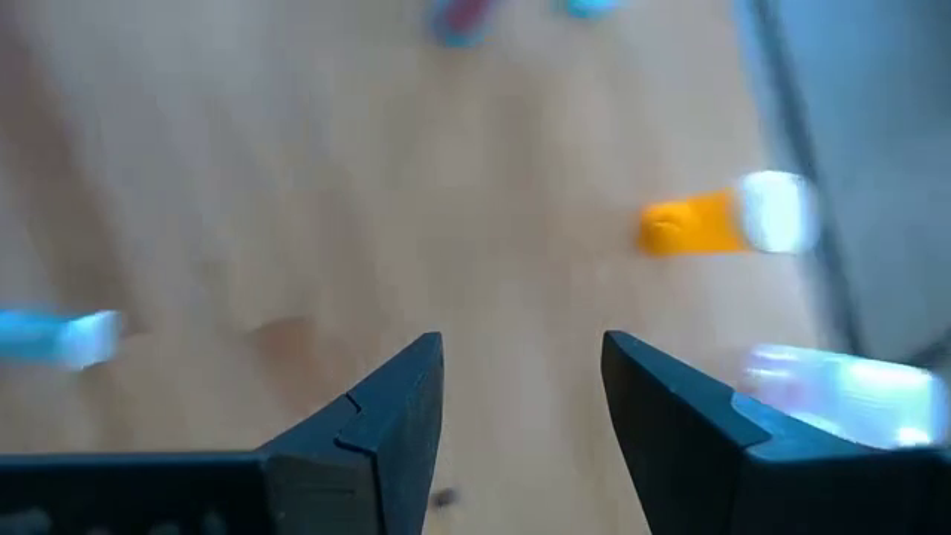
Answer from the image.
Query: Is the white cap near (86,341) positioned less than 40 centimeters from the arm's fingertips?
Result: yes
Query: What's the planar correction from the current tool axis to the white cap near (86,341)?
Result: left by 22.1 centimeters; down by 6.8 centimeters
